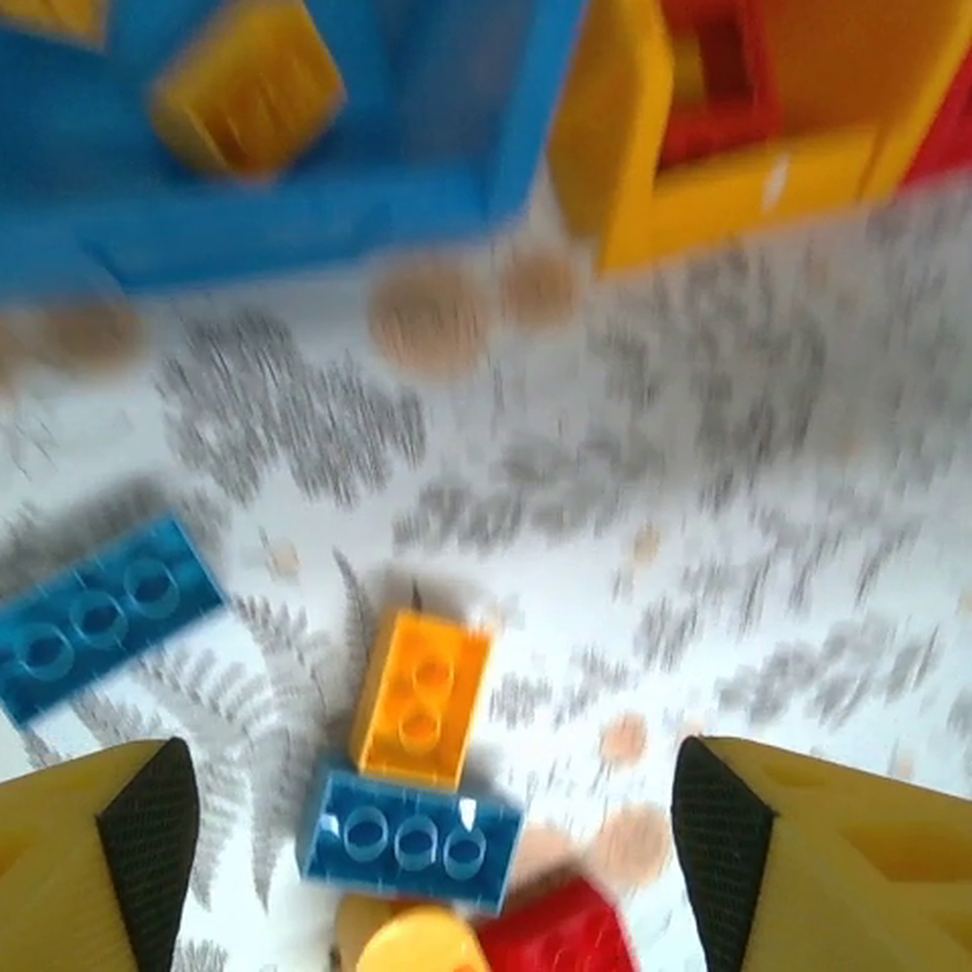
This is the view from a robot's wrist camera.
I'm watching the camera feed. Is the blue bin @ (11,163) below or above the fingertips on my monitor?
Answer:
above
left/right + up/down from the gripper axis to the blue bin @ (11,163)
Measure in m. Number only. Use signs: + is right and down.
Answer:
-0.122, -0.057
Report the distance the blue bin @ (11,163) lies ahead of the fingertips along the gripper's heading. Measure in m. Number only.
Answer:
0.176
